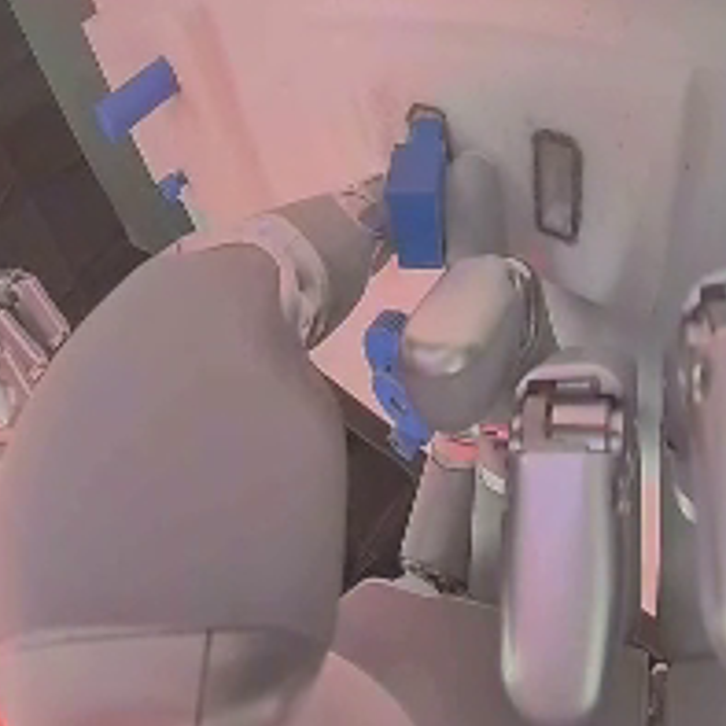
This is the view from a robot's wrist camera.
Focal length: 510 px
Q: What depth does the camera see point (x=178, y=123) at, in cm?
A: approx. 23.5 centimeters
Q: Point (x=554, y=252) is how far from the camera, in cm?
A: approx. 11.8 centimeters
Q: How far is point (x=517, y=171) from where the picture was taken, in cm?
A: approx. 11.1 centimeters
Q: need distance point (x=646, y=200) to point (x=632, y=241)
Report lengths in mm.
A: approx. 10 millimeters
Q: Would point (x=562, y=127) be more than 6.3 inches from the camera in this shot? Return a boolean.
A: false
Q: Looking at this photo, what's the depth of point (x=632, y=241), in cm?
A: approx. 9.8 centimeters
